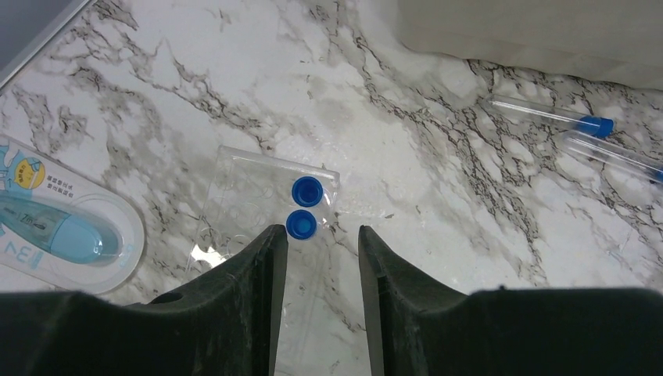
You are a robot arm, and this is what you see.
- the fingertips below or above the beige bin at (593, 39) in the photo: below
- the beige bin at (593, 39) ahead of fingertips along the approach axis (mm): 95
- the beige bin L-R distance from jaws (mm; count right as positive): 144
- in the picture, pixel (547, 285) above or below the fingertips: below
